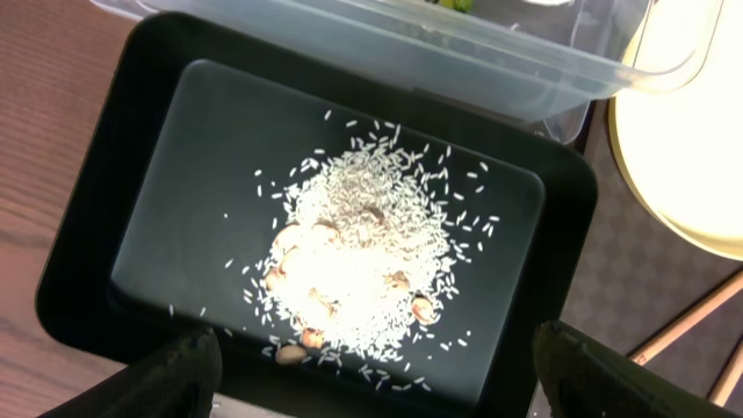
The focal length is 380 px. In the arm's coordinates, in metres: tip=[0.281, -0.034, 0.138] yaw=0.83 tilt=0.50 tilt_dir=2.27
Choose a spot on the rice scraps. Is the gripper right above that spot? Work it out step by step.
Rice scraps: pixel (361, 256)
Where the gripper would land: (357, 272)
Error right in the image ≈ 0.003 m
Error up in the image ≈ 0.010 m
Image right, in the arm's axes = (cos(yaw), sin(yaw)) = (cos(0.83), sin(0.83)) = (0.675, 0.738)
Image up, in the arm's axes = (-sin(yaw), cos(yaw)) = (-0.738, 0.675)
Move = error right · image right + error up · image up = 0.003 · (0.675, 0.738) + 0.010 · (-0.738, 0.675) = (-0.005, 0.009) m
Goal = tip + move = (0.281, -0.034) + (-0.005, 0.009) = (0.276, -0.025) m
Distance to move = √((-0.005)² + 0.009²) = 0.010 m
Lined up (within 0.02 m)? 0.010 < 0.02, so yes
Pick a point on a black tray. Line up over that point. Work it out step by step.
Black tray: pixel (128, 151)
Where the gripper would land: (357, 272)
Error right in the image ≈ -0.135 m
Error up in the image ≈ 0.070 m
Image right, in the arm's axes = (cos(yaw), sin(yaw)) = (cos(0.83), sin(0.83)) = (0.675, 0.738)
Image up, in the arm's axes = (-sin(yaw), cos(yaw)) = (-0.738, 0.675)
Move = error right · image right + error up · image up = -0.135 · (0.675, 0.738) + 0.070 · (-0.738, 0.675) = (-0.143, -0.052) m
Goal = tip + move = (0.281, -0.034) + (-0.143, -0.052) = (0.138, -0.086) m
Distance to move = √((-0.143)² + (-0.052)²) = 0.152 m
Lined up to begin with (within 0.02 m)? 0.152 ≥ 0.02, so no
